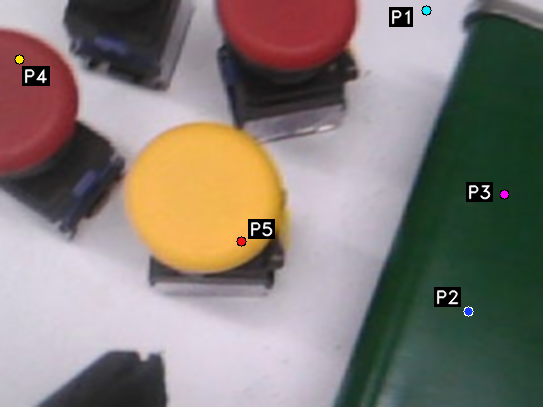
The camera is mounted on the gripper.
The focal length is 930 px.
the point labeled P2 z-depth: 23 cm
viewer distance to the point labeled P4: 24 cm
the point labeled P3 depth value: 24 cm
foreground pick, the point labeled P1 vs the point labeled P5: the point labeled P5
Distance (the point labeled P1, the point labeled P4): 15 cm
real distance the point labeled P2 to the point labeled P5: 6 cm
